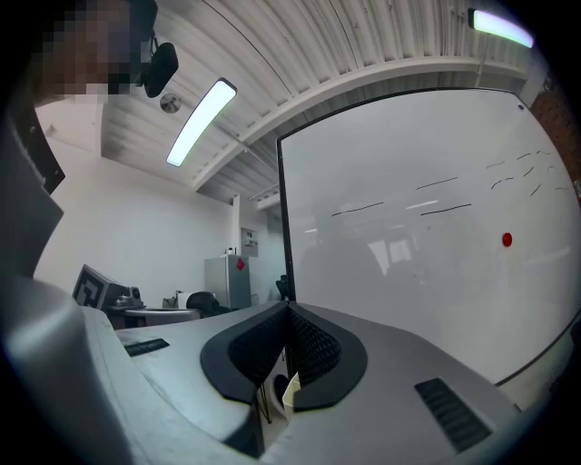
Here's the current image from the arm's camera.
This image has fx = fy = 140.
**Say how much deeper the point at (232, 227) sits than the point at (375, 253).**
2.92 m

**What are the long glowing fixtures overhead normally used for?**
Lighting the room

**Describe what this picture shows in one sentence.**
A wide-angle view past a grey and black gripper shows a room with a large board on the right, a grey cabinet in the background and lights on a ribbed ceiling.

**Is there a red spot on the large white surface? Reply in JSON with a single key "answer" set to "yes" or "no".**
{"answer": "yes"}

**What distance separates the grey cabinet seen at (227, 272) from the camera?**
2.12 m

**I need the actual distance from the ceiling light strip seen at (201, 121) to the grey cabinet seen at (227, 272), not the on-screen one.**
2.10 m

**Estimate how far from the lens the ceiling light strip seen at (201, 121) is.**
1.03 m

